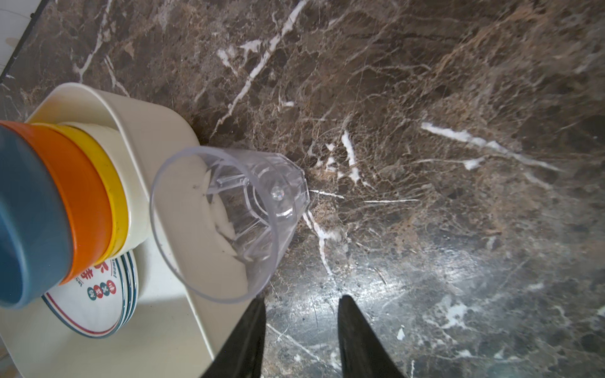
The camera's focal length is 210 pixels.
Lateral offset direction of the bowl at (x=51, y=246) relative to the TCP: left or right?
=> Left
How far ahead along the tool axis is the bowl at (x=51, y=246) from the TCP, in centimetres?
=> Approximately 3.8 centimetres
